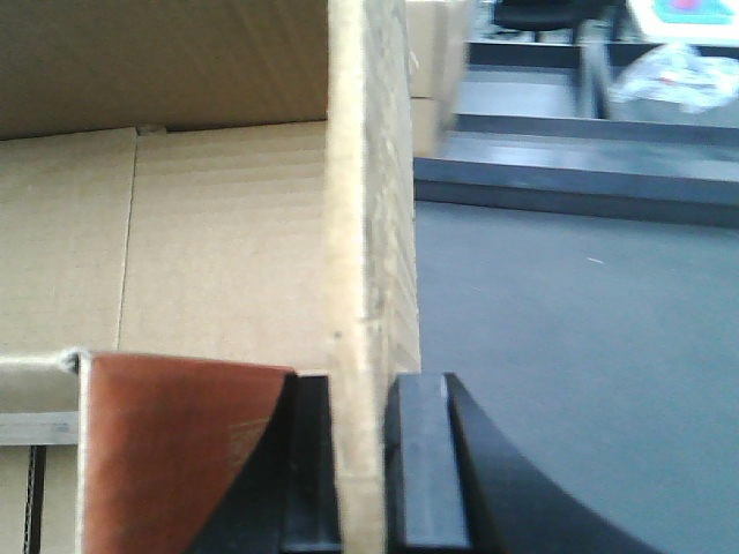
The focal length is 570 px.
the surface at [245, 24] depth estimate (cm) = 22.2
z offset the surface at [624, 320] from the surface at [155, 133] (cm) = 40.3
proximity winner the surface at [381, 45] vs the surface at [440, 524] = surface at [440, 524]
est. distance the surface at [440, 524] to the surface at [381, 45] (cm) = 8.5
the surface at [23, 59] compared to the surface at [357, 426], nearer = surface at [357, 426]
the surface at [245, 24] to the surface at [624, 320] dist (cm) = 65.0
